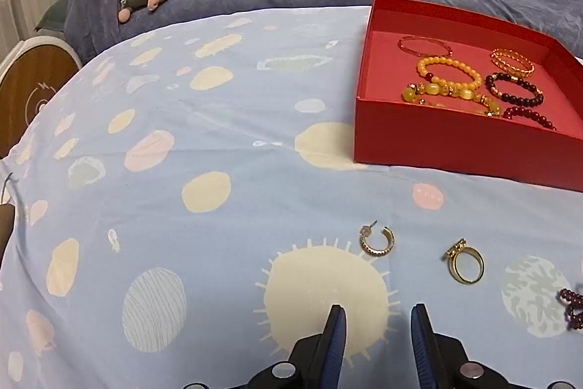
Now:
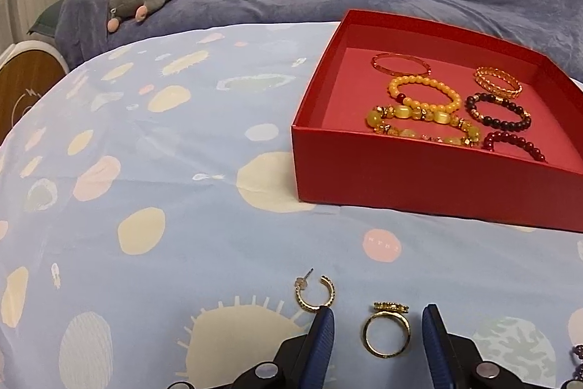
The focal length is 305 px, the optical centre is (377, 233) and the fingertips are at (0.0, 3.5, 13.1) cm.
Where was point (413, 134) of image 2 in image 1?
[444, 107]
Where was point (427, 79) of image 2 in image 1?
[450, 60]
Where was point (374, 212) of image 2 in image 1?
[418, 170]
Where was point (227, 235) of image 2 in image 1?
[293, 191]
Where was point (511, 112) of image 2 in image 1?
[525, 90]
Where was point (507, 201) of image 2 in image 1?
[525, 164]
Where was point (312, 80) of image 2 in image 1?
[363, 60]
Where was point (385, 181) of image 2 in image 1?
[429, 144]
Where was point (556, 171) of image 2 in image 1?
[565, 139]
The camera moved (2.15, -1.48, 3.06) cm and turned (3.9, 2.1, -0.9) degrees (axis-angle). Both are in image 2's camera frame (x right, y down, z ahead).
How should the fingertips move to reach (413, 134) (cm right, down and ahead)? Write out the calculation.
In image 1: (444, 107)
Lens distortion: too large to triangulate
Depth by eye ≈ 19.6 cm
Right of the camera ≈ 2.4 cm
Down from the camera ≈ -6.7 cm
Offset = (right, down, depth) − fingertips = (2.4, -6.7, 19.6) − (0.0, 3.5, 13.1) = (2.4, -10.2, 6.5) cm
Between the fingers? no
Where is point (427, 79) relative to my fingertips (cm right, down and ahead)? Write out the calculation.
In image 1: (450, 60)
Lens distortion: too large to triangulate
Depth by eye ≈ 26.0 cm
Right of the camera ≈ 4.8 cm
Down from the camera ≈ -14.5 cm
Offset = (right, down, depth) − fingertips = (4.8, -14.5, 26.0) − (0.0, 3.5, 13.1) = (4.8, -18.0, 12.9) cm
Between the fingers? no
